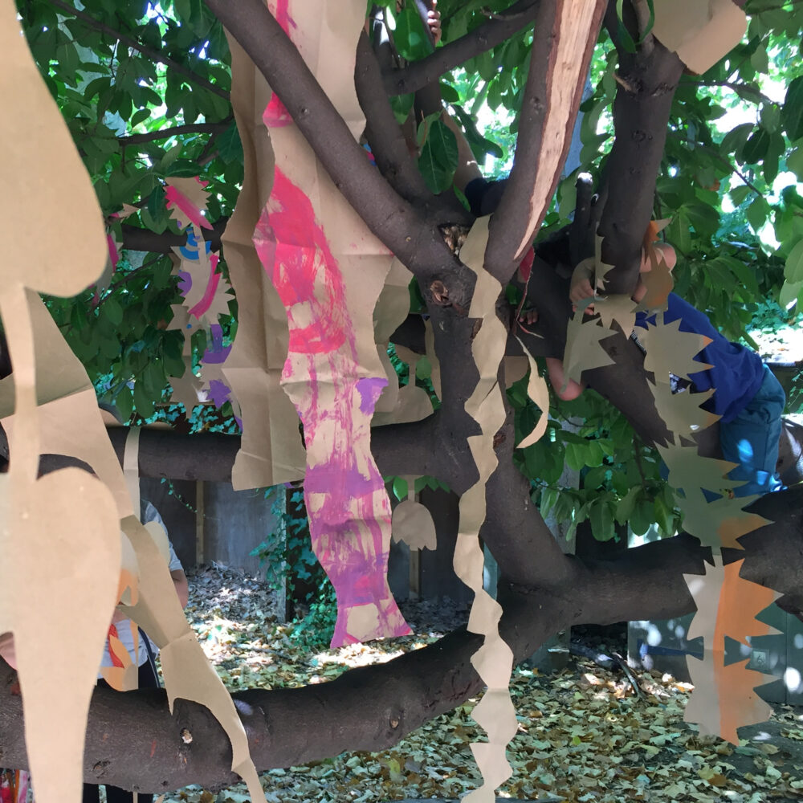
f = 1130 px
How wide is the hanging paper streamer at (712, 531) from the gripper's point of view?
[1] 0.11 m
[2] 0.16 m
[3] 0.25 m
2
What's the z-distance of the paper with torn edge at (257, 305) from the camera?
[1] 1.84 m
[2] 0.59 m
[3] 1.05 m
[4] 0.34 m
1
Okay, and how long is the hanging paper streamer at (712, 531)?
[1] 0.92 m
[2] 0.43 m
1
